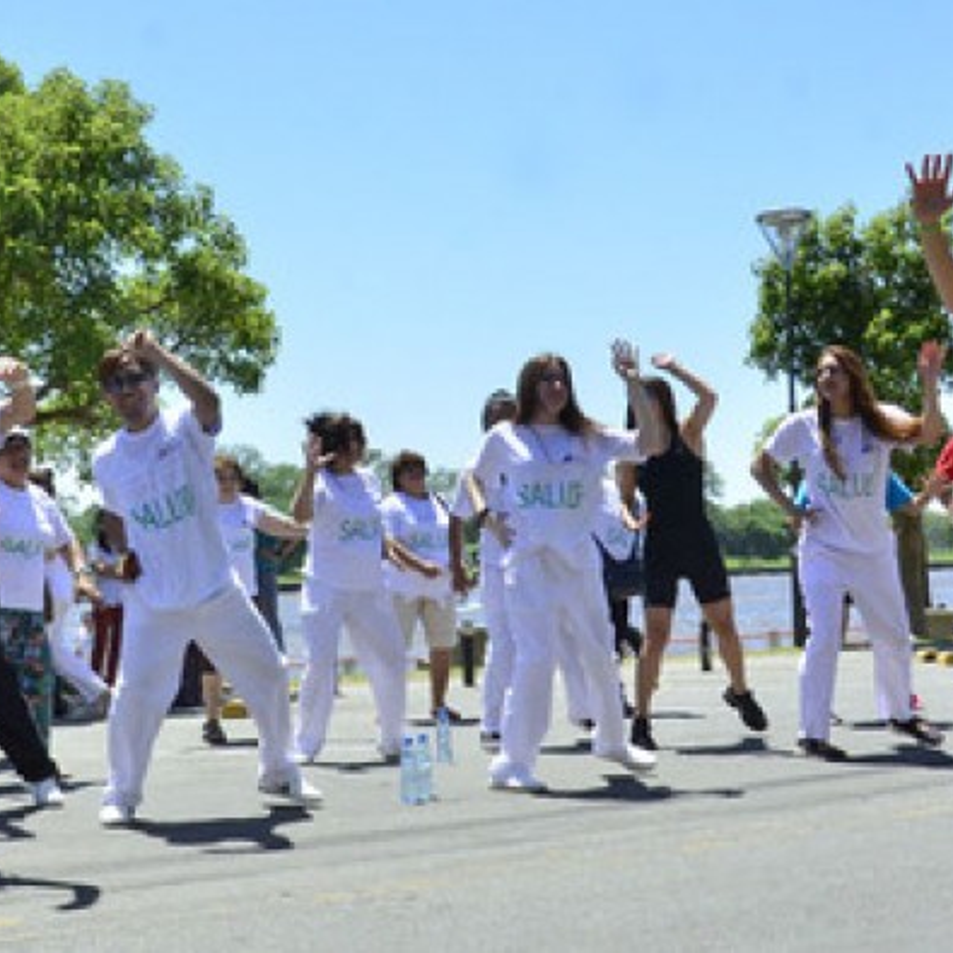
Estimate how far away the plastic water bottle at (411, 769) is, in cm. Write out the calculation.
Opposite edges: (414, 734), (414, 805)
Real size ~ 29.7 cm
Size in pixels = 805 - 734 = 71 px
Focal length ~ 2450 px
Distance from the camera = focal length * real size / size in pixels = 2450 * 29.7 / 71 = 1024.9 cm
